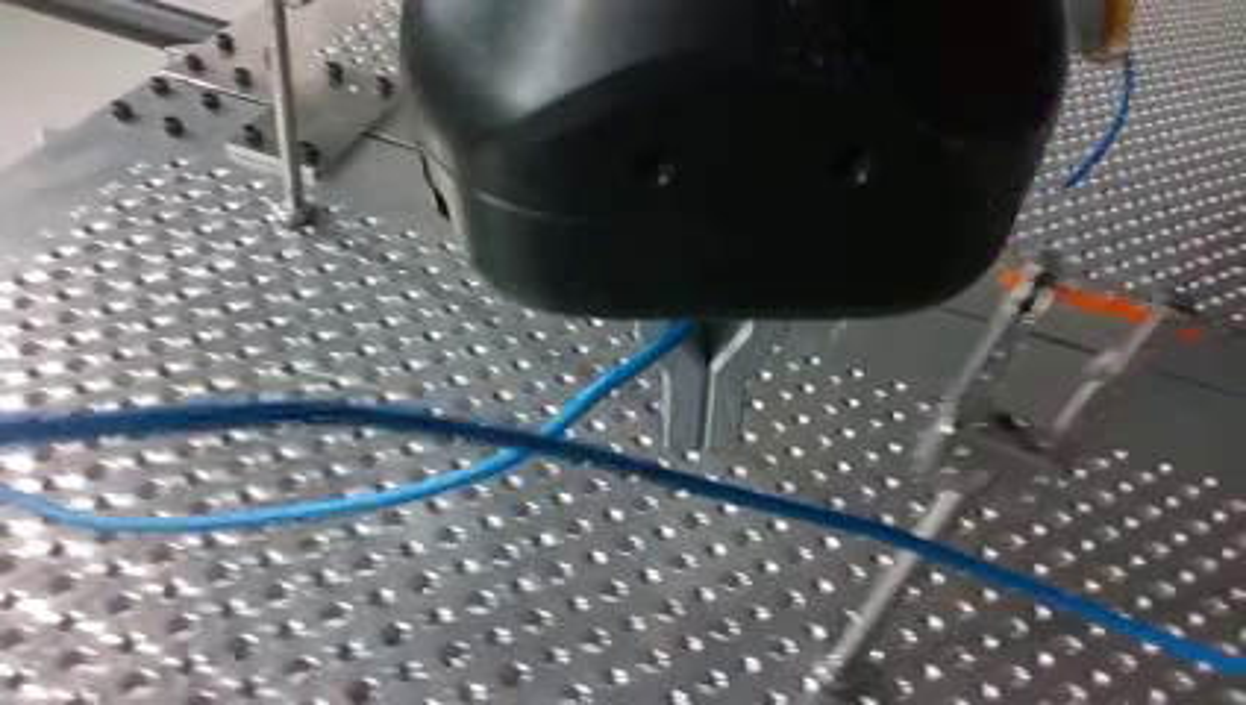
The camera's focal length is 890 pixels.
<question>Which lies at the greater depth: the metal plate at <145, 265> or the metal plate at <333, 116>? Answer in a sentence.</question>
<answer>The metal plate at <333, 116> sits farther back.</answer>
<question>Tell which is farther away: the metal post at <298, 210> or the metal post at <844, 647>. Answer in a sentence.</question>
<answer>The metal post at <298, 210> is further.</answer>
